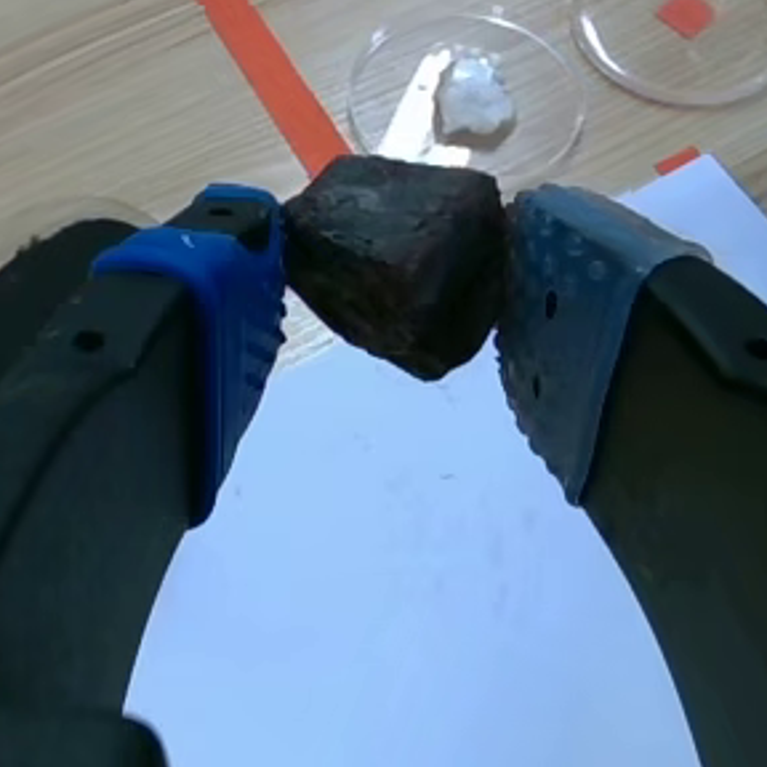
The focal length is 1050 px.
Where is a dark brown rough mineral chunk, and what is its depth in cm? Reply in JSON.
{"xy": [392, 243], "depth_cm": 13.0}
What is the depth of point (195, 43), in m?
0.439
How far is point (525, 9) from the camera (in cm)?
43.9
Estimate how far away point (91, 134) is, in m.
0.418
